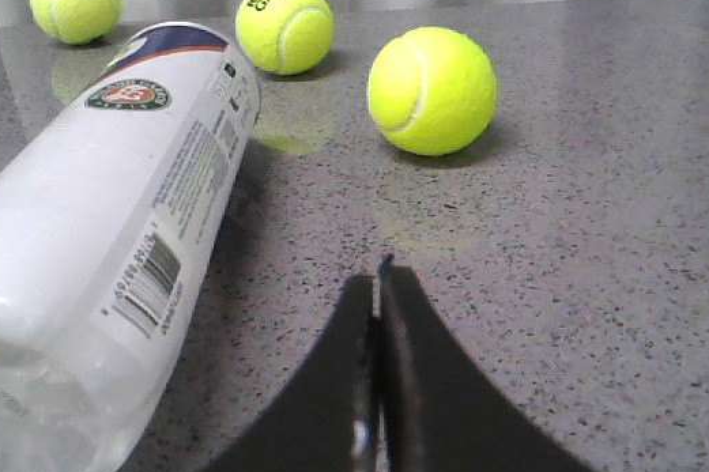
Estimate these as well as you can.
Lining my fingers up with the tennis ball at (432, 85) takes a sideways move of 1.0 inches right.
The along-axis distance from the fingertips to the tennis ball at (432, 85) works out to 8.2 inches.
